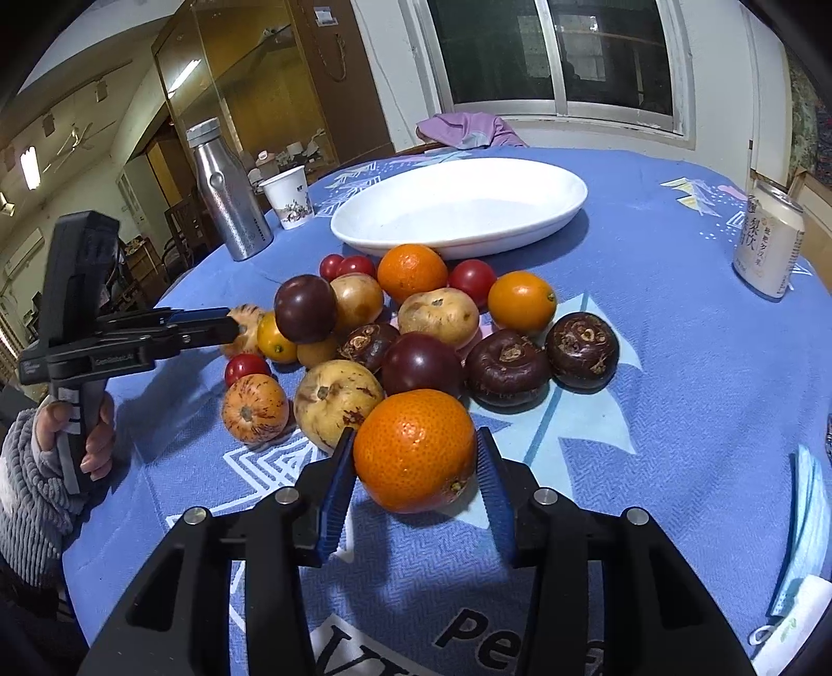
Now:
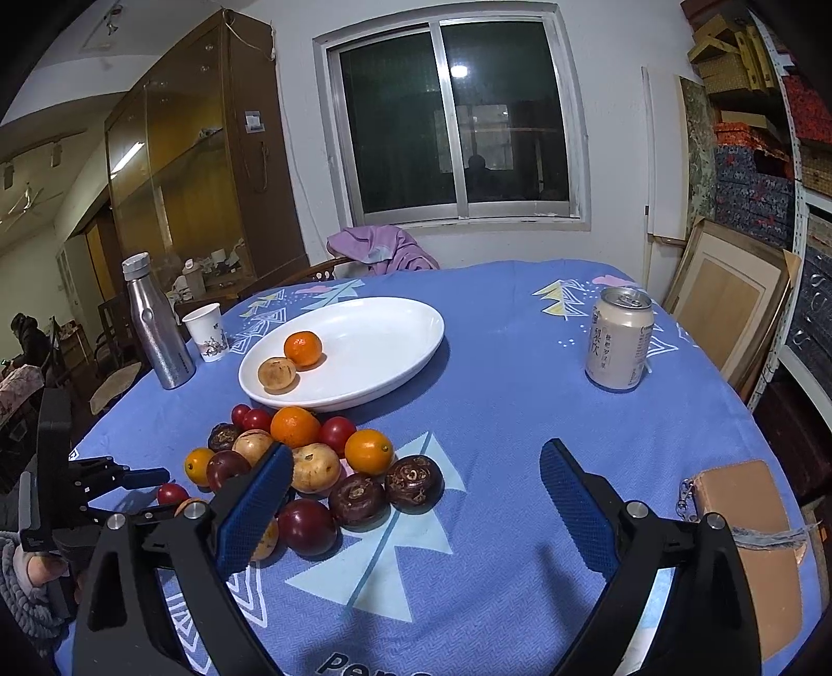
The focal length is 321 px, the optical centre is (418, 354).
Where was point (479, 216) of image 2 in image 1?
[578, 116]
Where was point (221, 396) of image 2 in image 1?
[305, 256]
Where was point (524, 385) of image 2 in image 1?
[679, 264]
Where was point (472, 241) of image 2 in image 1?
[572, 139]
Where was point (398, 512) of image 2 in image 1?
[560, 390]
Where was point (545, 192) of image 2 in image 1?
[646, 104]
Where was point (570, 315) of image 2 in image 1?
[704, 211]
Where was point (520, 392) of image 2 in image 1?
[676, 270]
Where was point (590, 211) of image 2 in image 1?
[694, 130]
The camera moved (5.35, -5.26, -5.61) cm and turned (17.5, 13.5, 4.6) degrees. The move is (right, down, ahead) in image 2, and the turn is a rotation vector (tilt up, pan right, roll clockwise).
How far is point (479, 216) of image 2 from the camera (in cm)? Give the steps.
Match in image 1: (578, 116)
Lens distortion: too large to triangulate
Estimated depth ≈ 139.5 cm
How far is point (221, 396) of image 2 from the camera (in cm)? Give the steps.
Match in image 1: (305, 256)
Lens distortion: too large to triangulate
Estimated depth ≈ 36.7 cm
